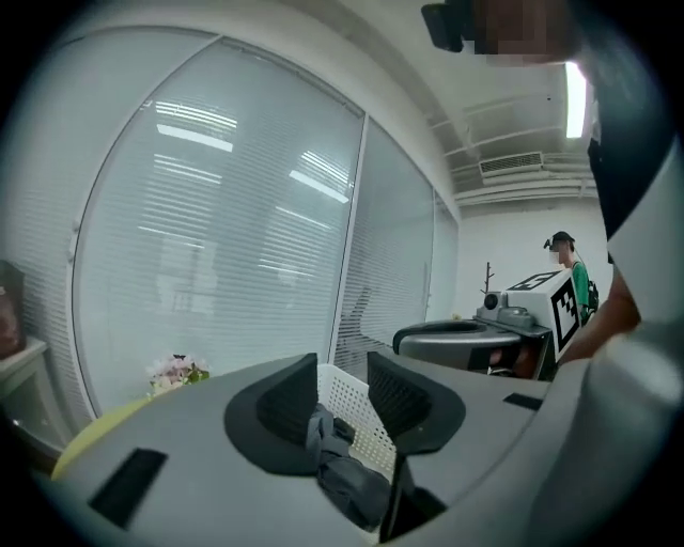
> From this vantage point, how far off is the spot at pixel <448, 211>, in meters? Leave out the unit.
1.751
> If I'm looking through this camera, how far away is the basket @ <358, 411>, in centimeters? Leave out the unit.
34.6
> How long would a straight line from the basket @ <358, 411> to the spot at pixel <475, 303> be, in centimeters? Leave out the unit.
226.6
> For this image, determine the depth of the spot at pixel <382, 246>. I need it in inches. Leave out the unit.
37.1
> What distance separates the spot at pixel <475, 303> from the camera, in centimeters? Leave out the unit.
179.5
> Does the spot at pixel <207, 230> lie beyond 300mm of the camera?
yes
